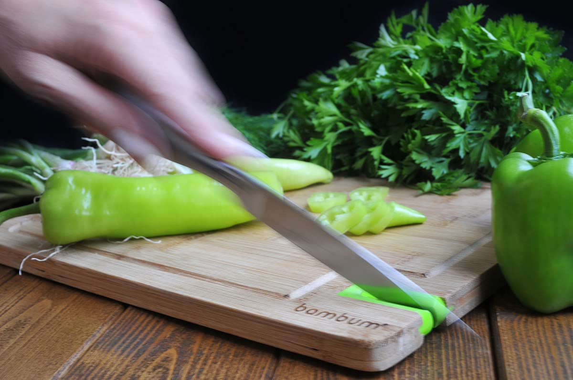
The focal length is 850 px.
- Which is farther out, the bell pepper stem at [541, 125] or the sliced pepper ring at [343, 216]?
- The sliced pepper ring is more distant.
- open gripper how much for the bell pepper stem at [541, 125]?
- About 0.5 inches, judging by the image.
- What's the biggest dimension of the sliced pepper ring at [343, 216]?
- I'd guess 1.4 inches.
